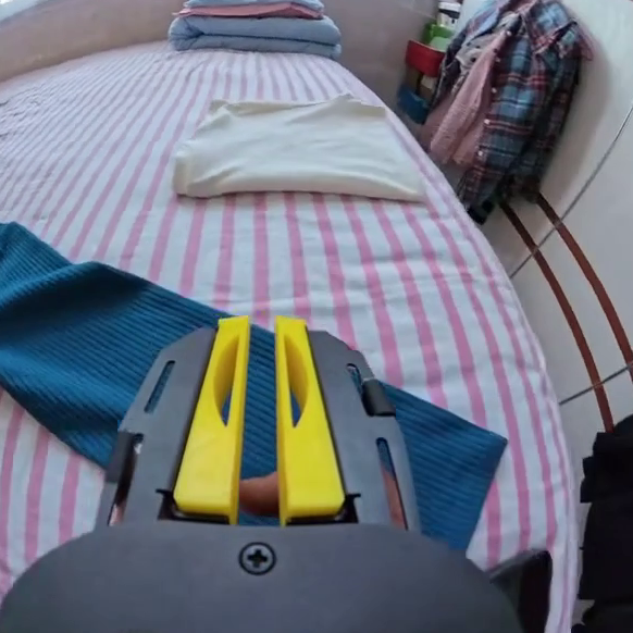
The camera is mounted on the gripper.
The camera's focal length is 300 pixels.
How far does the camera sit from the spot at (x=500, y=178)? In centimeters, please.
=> roughly 126.2 centimetres
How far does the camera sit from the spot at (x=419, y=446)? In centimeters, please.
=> roughly 31.6 centimetres
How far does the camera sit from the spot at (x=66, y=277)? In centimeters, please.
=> roughly 34.3 centimetres
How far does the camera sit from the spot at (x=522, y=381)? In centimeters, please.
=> roughly 38.9 centimetres
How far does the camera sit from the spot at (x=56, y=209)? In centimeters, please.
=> roughly 44.6 centimetres
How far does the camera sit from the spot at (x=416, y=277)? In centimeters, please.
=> roughly 45.1 centimetres
